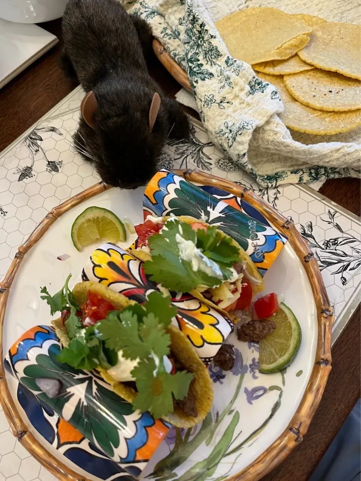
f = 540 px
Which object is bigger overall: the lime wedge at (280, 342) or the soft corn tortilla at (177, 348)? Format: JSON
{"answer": "soft corn tortilla"}
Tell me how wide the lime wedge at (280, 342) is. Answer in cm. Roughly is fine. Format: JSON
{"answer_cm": 3}
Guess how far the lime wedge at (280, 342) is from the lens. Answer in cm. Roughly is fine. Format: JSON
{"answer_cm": 42}
